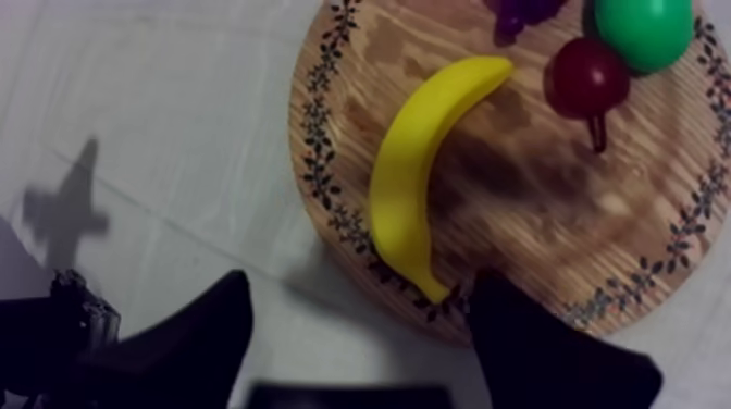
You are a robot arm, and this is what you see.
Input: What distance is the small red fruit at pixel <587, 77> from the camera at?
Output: It's 0.198 metres away.
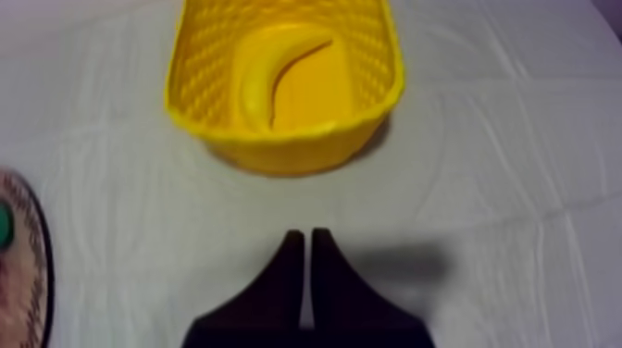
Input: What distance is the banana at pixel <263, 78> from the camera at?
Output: It's 0.358 metres away.
